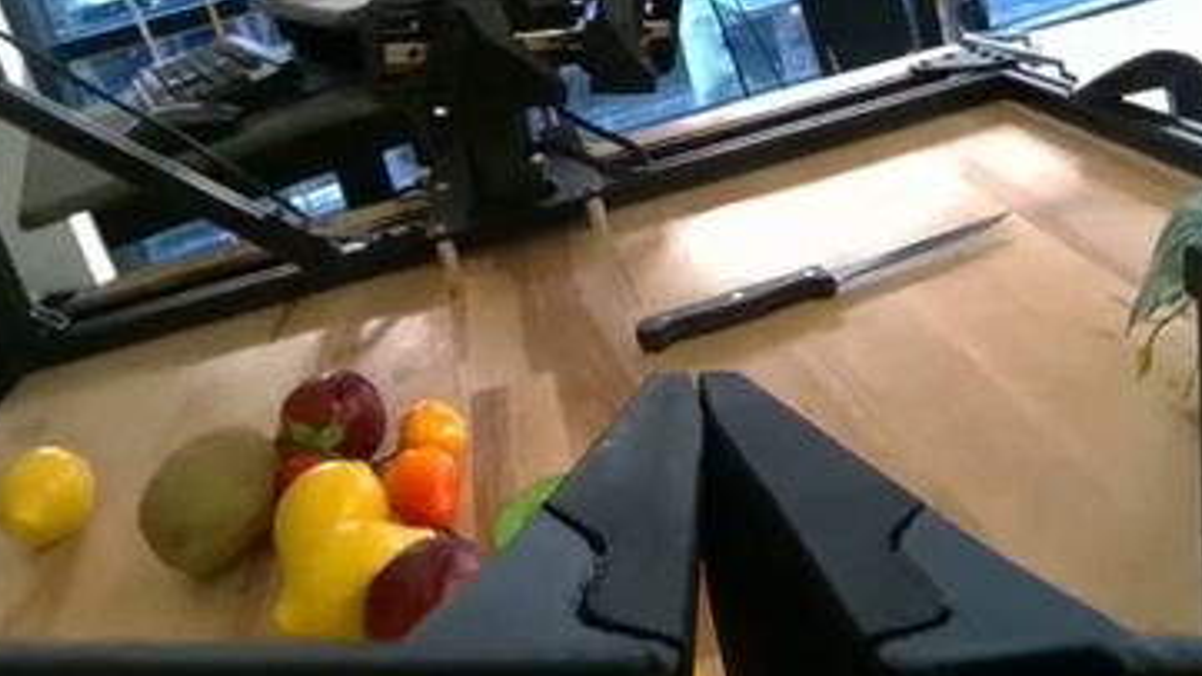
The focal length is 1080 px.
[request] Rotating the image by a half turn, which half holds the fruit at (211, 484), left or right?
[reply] right
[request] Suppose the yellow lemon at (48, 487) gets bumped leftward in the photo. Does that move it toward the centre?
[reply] no
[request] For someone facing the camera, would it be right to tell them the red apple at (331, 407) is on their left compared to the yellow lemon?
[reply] yes
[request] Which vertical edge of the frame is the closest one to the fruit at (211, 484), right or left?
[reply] left
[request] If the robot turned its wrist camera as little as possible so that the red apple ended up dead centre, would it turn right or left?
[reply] left
